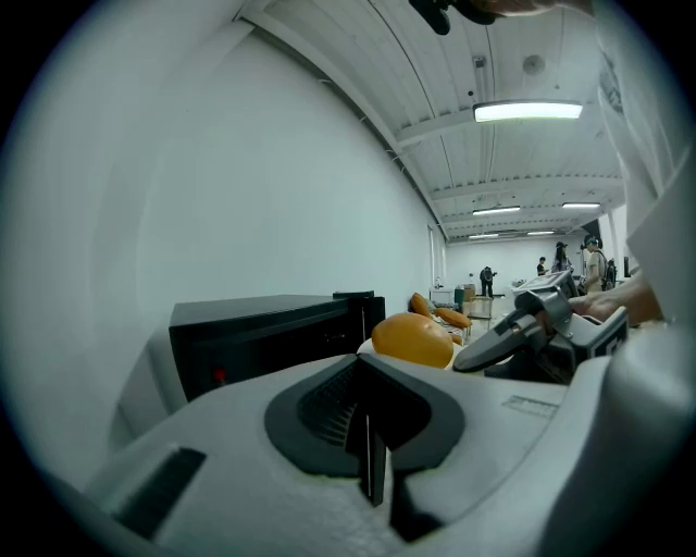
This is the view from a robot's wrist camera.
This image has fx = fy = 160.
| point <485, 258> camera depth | 413.8 cm |
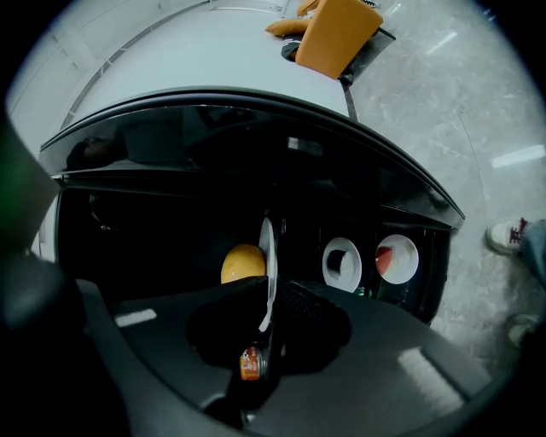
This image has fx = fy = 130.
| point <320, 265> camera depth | 37.9 cm |
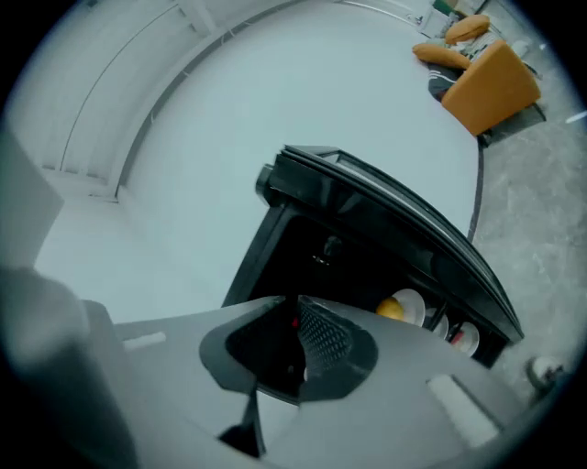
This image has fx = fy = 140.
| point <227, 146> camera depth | 62.5 cm |
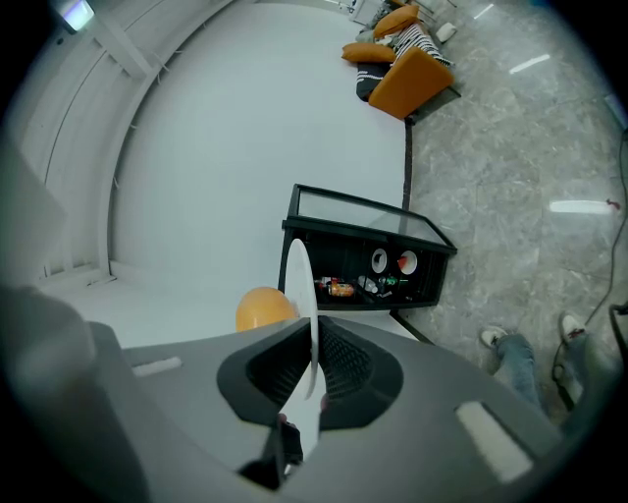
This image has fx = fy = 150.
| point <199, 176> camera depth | 83.7 cm |
